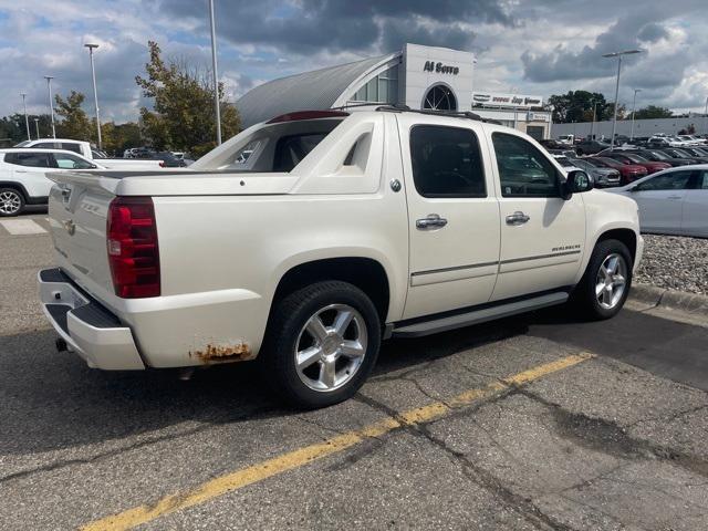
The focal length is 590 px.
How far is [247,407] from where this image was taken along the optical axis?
3.73 meters

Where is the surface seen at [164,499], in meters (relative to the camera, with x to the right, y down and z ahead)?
(-0.88, 1.09, 2.76)

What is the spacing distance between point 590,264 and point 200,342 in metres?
3.69

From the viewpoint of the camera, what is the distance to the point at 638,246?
5.90 meters

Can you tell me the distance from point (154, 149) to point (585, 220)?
101 feet

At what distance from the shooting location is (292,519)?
2.62 meters

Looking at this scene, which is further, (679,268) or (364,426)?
(679,268)

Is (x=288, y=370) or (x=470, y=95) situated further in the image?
(x=470, y=95)

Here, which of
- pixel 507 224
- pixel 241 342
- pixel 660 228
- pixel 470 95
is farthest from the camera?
pixel 470 95

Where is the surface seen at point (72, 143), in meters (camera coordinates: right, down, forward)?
(-8.63, -3.75, 18.20)

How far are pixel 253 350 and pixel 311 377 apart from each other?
56 centimetres

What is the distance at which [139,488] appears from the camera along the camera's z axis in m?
2.85

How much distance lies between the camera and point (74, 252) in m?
3.69

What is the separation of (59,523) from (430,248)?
259 cm

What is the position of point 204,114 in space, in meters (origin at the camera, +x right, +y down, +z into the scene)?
(-7.06, -7.11, 27.98)

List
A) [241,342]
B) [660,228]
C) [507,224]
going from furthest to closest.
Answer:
1. [660,228]
2. [507,224]
3. [241,342]

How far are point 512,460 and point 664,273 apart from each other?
16.1ft

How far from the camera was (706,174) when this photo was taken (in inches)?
431

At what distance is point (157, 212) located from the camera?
2.93 m

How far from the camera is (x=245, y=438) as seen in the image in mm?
3332

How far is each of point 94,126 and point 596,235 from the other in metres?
51.4

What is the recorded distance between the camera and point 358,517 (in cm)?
264

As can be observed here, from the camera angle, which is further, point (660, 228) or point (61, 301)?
point (660, 228)
